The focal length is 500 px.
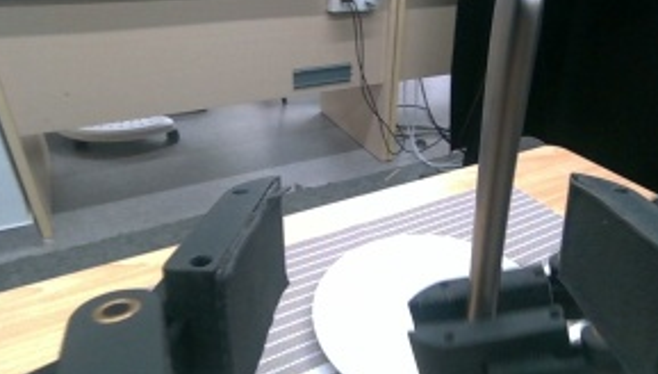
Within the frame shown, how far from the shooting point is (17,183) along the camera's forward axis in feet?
4.554

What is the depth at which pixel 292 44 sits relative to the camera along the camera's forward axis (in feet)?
5.087

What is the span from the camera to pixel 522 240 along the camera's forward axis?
1.676ft

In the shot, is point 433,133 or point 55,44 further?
point 433,133

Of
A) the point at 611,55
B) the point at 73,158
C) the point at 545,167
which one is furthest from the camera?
the point at 73,158

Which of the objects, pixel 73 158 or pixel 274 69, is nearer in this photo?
pixel 274 69

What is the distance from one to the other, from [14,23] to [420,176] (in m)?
1.284

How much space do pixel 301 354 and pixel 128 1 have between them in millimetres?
1195

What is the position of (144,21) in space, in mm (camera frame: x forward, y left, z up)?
(1339, 480, 434)

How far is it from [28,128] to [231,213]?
149.3cm

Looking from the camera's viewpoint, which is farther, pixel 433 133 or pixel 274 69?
pixel 433 133

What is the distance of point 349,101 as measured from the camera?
204.6 cm

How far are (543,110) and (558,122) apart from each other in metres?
0.071

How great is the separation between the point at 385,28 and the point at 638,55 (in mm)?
781

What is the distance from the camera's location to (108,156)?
1.930 m

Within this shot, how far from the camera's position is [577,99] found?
4.874 ft

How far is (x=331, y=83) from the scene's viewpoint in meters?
1.682

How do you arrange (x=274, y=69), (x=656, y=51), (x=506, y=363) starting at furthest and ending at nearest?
(x=274, y=69), (x=656, y=51), (x=506, y=363)

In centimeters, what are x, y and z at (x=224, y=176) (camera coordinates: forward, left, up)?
(181.3, 36.9, 3.7)

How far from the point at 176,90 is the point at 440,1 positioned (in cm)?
93.9

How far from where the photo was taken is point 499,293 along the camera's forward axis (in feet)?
0.434

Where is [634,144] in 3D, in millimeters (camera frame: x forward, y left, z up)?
(1326, -870, 120)

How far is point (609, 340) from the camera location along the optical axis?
80 mm
